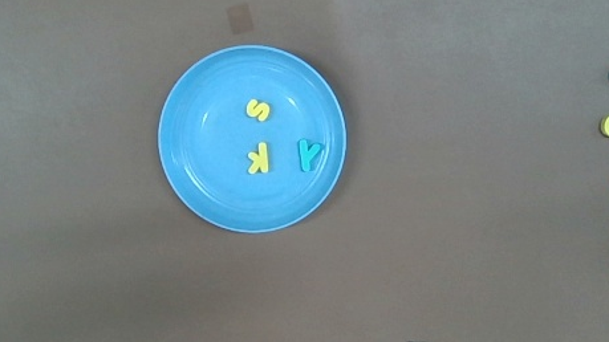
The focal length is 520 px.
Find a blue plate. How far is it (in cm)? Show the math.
Pixel: (250, 100)
Edges: (185, 72), (318, 205)
Size in the image = √((318 - 185)² + (205 - 72)²) = 188 px
Real size ≈ 19.8 cm
Distance = focal length · real size / size in the image = 520 · 19.8 / 188 = 54.8 cm
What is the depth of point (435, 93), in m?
0.553
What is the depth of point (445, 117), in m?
0.555
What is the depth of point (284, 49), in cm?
55.4
